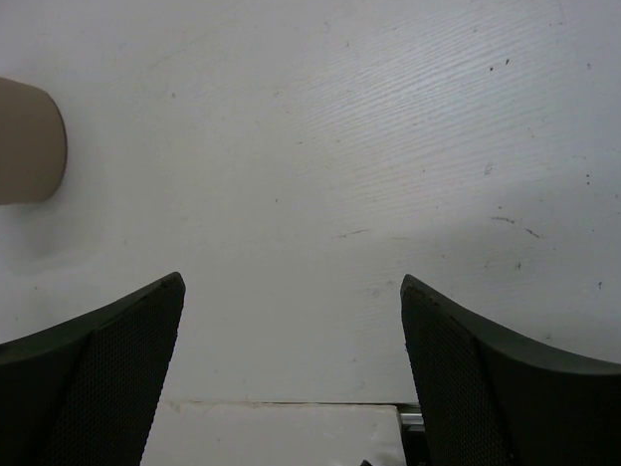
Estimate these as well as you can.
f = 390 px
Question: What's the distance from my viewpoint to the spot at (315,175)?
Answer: 35 cm.

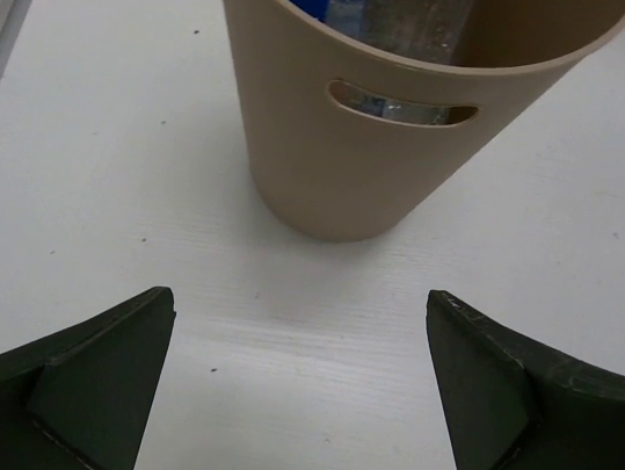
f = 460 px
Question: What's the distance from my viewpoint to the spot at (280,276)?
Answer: 37 cm.

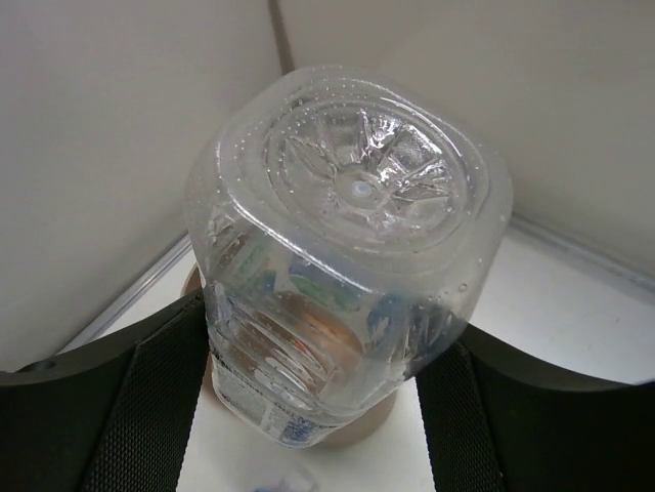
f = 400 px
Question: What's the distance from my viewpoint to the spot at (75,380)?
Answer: 7 cm.

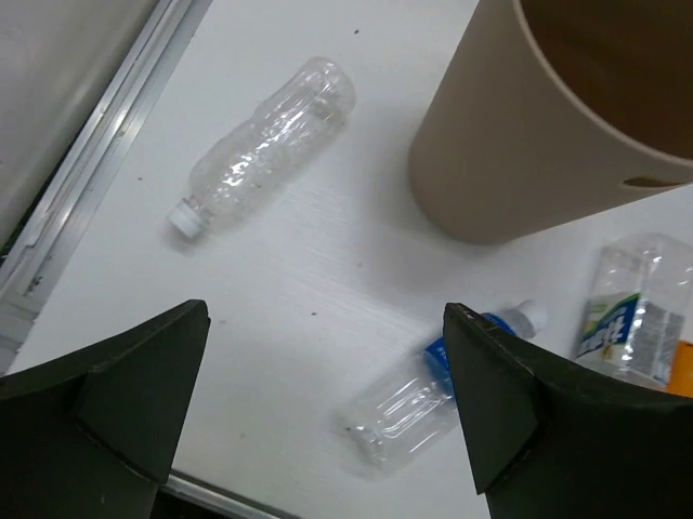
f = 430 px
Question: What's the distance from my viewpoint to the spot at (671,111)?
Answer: 30 cm.

